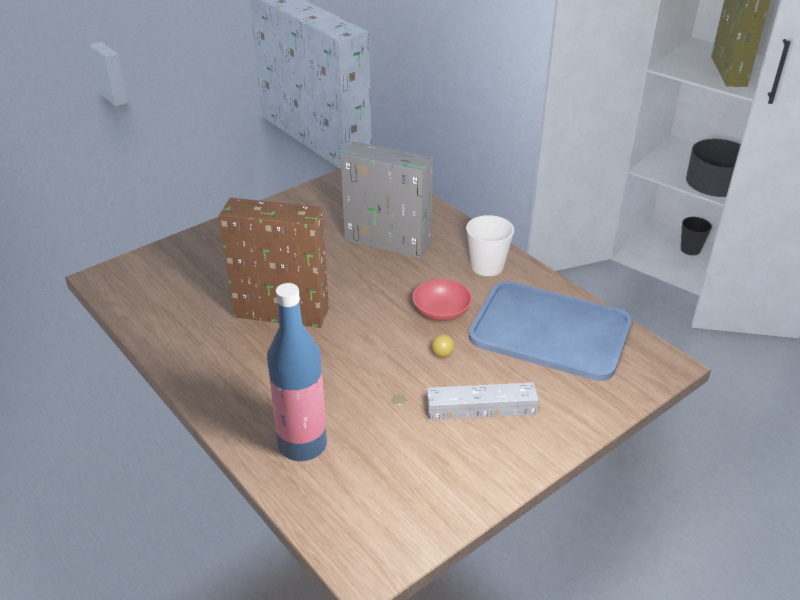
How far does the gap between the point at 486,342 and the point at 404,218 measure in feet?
1.050

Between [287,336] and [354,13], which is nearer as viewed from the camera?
[287,336]

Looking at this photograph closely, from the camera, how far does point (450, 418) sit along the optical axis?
4.601 feet

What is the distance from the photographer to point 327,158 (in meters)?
3.279

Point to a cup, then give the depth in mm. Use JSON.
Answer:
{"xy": [489, 252], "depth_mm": 1652}

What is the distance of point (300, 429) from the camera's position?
129.1 centimetres

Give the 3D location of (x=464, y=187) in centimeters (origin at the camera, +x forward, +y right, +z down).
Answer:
(314.4, 23.1, -40.3)

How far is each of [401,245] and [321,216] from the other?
0.957 feet

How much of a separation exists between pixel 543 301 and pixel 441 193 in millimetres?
1531

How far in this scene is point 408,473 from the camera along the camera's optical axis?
131.7cm

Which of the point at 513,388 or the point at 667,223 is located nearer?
the point at 513,388

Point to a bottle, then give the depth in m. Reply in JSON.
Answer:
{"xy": [296, 382], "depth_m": 1.232}

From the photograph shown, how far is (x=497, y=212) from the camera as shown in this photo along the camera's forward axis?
301.7cm

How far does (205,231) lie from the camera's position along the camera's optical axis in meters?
1.817

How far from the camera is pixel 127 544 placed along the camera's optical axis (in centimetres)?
195.9

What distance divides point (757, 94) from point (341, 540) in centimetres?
151.0

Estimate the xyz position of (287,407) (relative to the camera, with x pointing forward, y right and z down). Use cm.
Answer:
(126.4, -16.2, 15.5)

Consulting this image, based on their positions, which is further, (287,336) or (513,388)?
(513,388)

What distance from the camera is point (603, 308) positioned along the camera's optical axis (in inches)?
63.15
